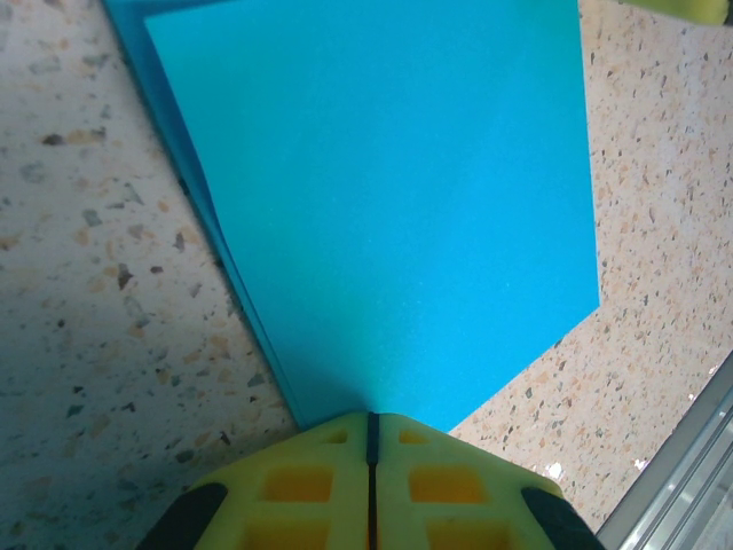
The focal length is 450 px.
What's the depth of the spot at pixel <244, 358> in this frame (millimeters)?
approximately 76mm

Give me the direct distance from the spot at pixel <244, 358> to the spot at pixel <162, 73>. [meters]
approximately 0.045m

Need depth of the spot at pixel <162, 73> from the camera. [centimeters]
approximately 5.9cm

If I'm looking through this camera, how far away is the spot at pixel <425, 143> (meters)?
approximately 0.087m

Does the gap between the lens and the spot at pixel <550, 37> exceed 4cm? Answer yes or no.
yes

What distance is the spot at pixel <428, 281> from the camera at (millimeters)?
approximately 95mm

